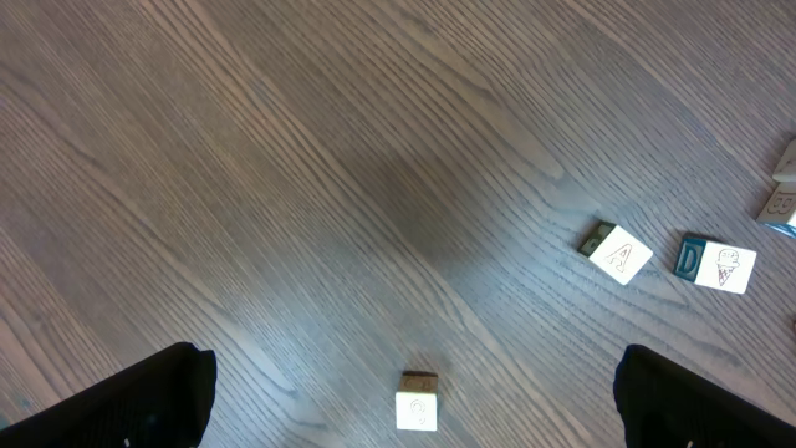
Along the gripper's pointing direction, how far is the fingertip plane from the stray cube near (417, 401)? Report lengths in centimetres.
About 14.2 cm.
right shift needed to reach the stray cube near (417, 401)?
Yes.
